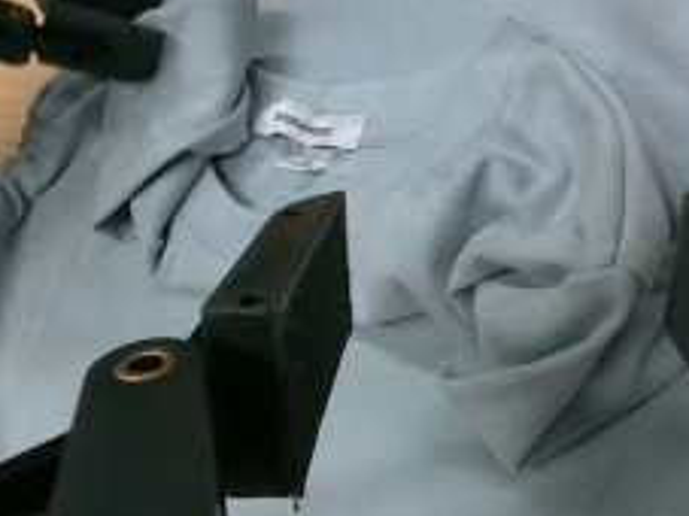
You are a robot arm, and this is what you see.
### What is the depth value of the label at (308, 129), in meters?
about 0.245 m

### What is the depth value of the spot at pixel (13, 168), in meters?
about 0.318 m

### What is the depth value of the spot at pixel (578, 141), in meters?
about 0.169 m

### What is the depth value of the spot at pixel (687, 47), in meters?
about 0.175 m

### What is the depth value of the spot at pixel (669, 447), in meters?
about 0.146 m

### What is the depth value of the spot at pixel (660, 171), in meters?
about 0.161 m

